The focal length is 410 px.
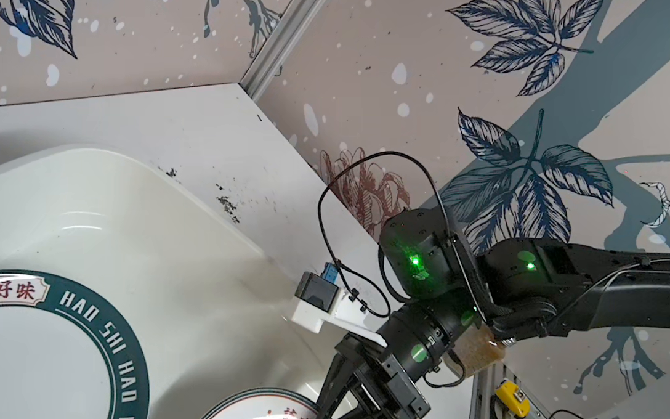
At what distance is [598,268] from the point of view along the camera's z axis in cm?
38.4

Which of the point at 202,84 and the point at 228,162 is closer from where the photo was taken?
the point at 228,162

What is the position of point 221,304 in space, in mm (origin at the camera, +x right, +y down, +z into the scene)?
(-128, 98, 450)

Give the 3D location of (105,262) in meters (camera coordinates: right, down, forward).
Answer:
(-0.230, 0.049, 0.394)

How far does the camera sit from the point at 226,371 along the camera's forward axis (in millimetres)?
419

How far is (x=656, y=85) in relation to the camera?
2.142 ft

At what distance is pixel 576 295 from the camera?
368 mm

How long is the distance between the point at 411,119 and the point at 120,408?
25.85 inches

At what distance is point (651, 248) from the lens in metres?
0.72

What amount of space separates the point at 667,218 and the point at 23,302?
2.812 feet

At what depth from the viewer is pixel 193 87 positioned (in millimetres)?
760

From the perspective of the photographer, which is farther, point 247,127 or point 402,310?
point 247,127

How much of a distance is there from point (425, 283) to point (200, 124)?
1.523ft

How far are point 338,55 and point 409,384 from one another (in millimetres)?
633

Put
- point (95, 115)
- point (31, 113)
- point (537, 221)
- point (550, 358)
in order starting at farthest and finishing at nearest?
point (550, 358) → point (537, 221) → point (95, 115) → point (31, 113)

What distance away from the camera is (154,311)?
1.327 ft

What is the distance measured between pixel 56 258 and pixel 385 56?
0.63 m

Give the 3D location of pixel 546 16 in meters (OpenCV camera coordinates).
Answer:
(0.320, -0.276, 0.679)

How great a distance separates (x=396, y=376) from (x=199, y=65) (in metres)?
0.60

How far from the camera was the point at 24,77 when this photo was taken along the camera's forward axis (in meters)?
0.45

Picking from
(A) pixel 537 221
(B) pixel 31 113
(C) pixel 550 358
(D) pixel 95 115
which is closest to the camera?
(B) pixel 31 113

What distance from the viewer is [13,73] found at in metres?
0.44
